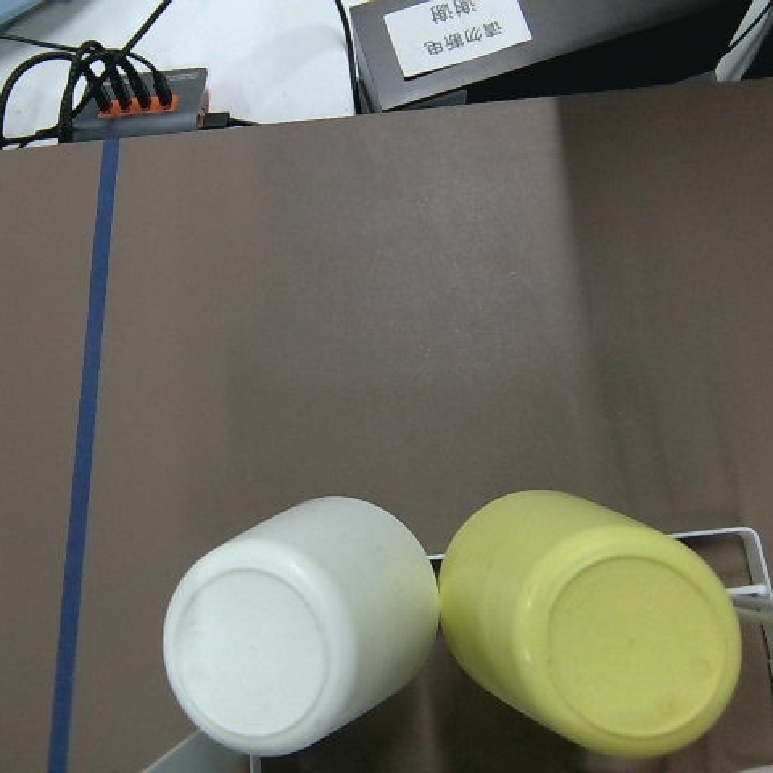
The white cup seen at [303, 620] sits 8 in from the camera.
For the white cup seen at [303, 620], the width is 2 in.
